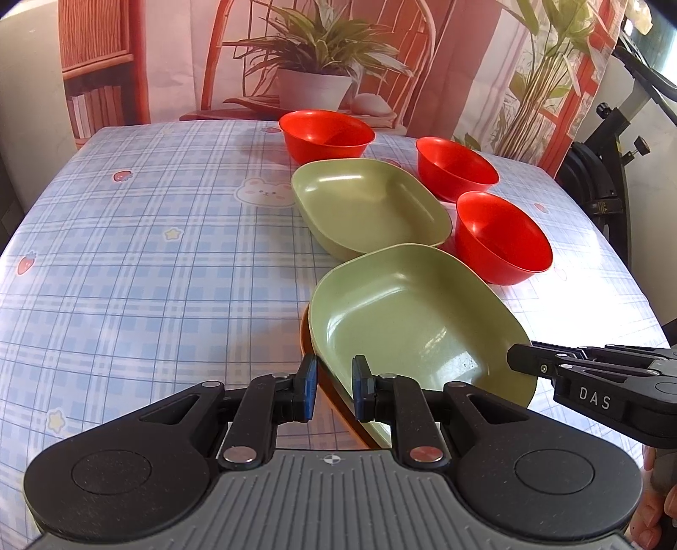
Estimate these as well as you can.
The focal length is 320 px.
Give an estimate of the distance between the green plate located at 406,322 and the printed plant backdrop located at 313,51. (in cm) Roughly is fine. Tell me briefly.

approx 48 cm

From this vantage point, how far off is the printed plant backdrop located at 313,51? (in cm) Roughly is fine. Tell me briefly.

I'd say 43 cm.

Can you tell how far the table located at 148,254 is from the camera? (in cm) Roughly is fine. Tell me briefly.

About 23 cm.

